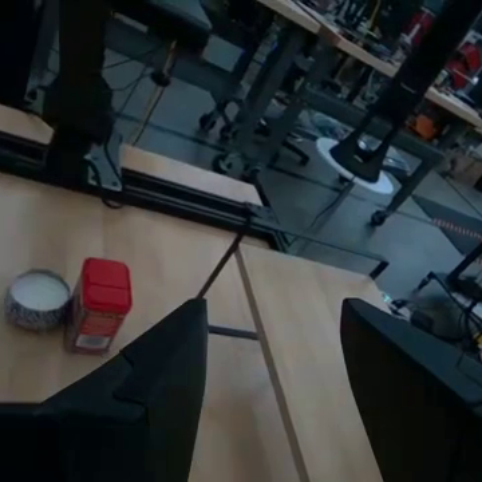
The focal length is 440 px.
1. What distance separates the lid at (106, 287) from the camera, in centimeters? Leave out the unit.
42.1
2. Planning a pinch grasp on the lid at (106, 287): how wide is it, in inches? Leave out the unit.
1.8
